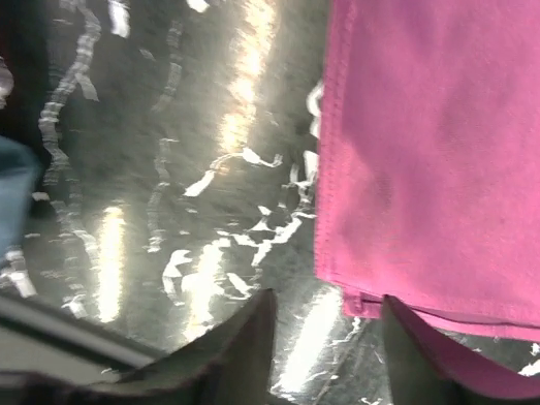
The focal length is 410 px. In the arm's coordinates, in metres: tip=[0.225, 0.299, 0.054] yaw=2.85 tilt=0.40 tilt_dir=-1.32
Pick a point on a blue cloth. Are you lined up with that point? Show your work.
Blue cloth: at (17, 164)
Going straight down, the gripper lands at: (345, 247)
Offset right in the picture ≈ -0.150 m
Offset up in the picture ≈ 0.035 m
Picture right, in the arm's axes = (cos(yaw), sin(yaw)) = (cos(2.85), sin(2.85)) = (-0.958, 0.287)
Picture up, in the arm's axes = (-sin(yaw), cos(yaw)) = (-0.287, -0.958)
Move = offset right × picture right + offset up × picture up = -0.150 × (-0.958, 0.287) + 0.035 × (-0.287, -0.958) = (0.134, -0.077) m
Target = tip + move = (0.225, 0.299) + (0.134, -0.077) = (0.359, 0.222) m
Distance to move = √(0.134² + (-0.077)²) = 0.155 m
Lined up (within 0.02 m)? 0.155 ≥ 0.02, so no
